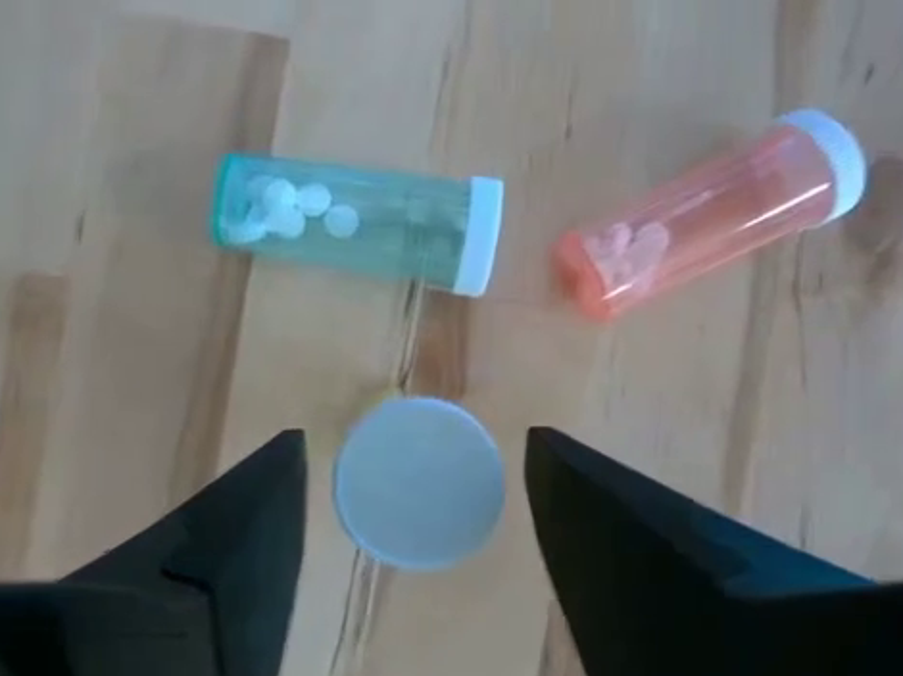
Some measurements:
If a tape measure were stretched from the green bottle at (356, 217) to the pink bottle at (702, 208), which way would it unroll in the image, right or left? right
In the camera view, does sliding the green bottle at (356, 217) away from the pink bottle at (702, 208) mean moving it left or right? left
